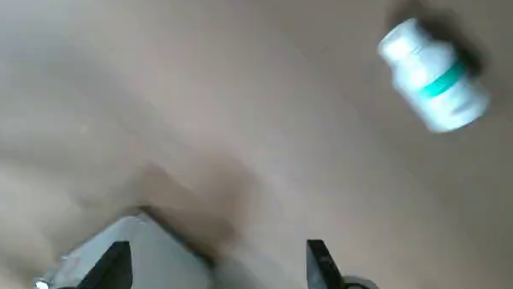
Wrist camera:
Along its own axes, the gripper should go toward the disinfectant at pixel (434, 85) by 17 cm right and 8 cm up.
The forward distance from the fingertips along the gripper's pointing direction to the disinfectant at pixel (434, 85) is 13 cm.
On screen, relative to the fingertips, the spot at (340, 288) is lower.
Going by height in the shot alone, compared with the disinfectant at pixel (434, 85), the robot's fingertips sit lower.
